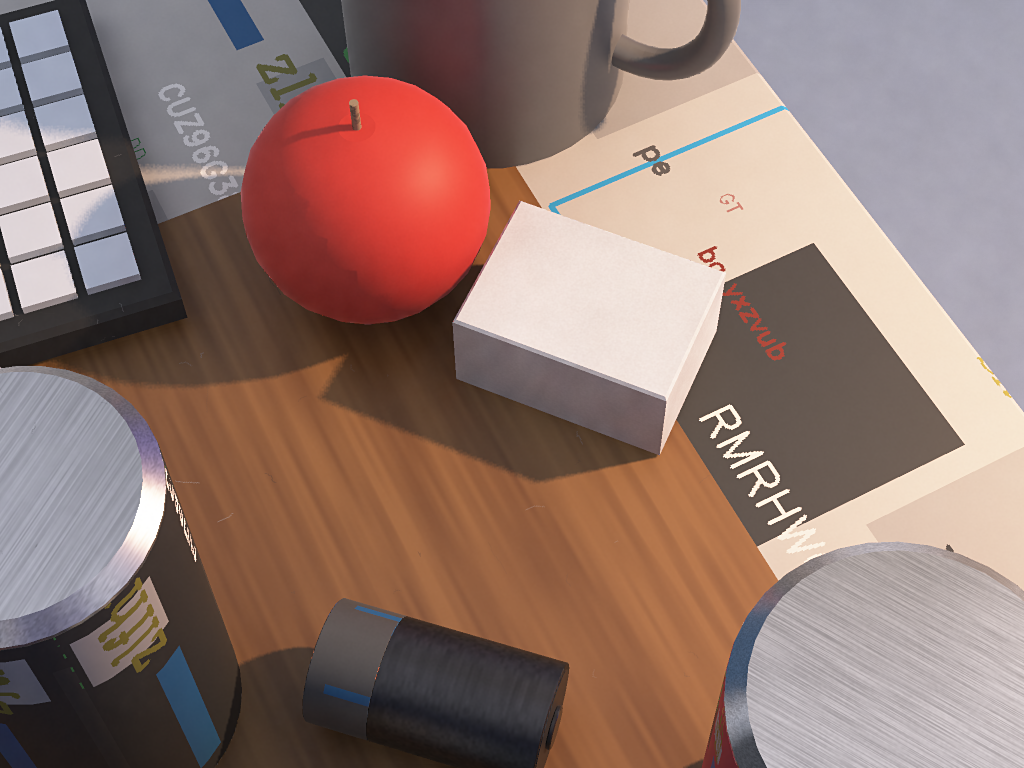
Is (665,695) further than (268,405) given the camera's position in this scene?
No

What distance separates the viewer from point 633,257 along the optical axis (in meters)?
0.502

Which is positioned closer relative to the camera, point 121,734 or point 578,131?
point 121,734

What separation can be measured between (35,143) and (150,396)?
94mm

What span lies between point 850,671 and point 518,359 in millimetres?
168

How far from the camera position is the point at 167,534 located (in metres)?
0.370

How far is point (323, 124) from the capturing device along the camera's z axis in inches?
19.11

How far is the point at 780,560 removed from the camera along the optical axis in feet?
1.601

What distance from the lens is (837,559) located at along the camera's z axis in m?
0.367

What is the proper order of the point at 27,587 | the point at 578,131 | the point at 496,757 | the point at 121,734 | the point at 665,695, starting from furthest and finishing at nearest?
1. the point at 578,131
2. the point at 665,695
3. the point at 496,757
4. the point at 121,734
5. the point at 27,587

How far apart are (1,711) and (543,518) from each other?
0.169 meters

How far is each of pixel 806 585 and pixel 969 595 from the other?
0.109ft

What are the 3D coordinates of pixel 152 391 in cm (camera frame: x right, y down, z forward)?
(-10.5, 0.2, 51.8)

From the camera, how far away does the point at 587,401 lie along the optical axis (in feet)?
1.629

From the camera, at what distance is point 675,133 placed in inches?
22.31

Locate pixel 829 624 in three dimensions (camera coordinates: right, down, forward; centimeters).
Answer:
(6.4, 4.9, 35.9)

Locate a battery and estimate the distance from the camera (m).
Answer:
[433,690], 0.435 m

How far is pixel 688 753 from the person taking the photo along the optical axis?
459 millimetres
